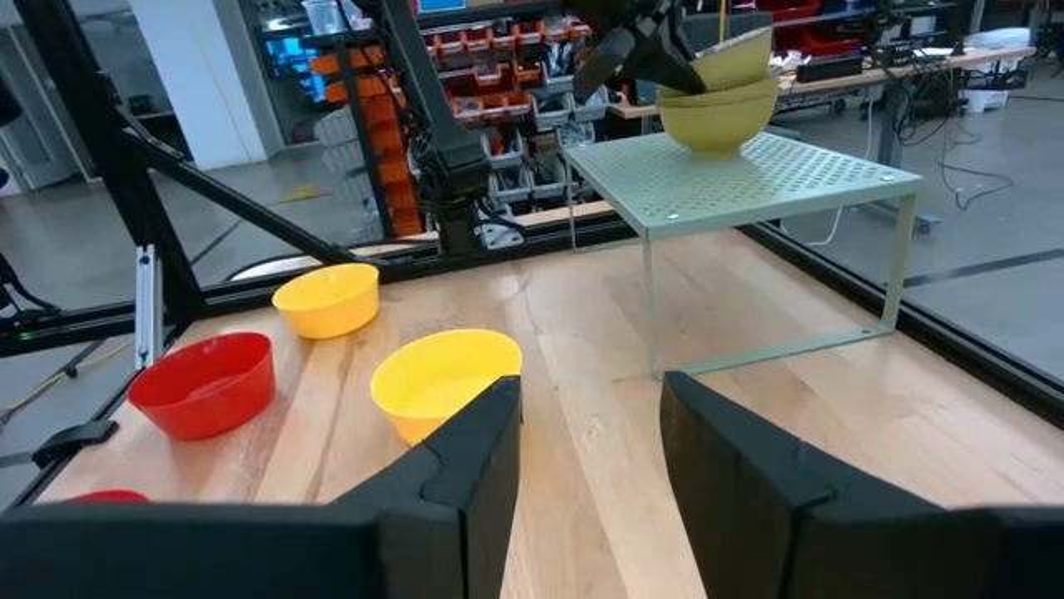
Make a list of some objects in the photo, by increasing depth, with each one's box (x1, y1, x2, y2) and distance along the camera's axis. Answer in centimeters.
1. yellow bowl: [371, 329, 522, 446], 46.8 cm
2. yellow bowl: [660, 93, 776, 158], 48.8 cm
3. red bowl: [128, 333, 274, 441], 52.4 cm
4. yellow bowl: [273, 265, 379, 339], 64.0 cm
5. orange storage bin: [464, 27, 494, 52], 205.3 cm
6. orange storage bin: [514, 63, 542, 83], 211.8 cm
7. orange storage bin: [309, 55, 339, 77], 244.6 cm
8. red storage bin: [776, 25, 861, 57], 287.4 cm

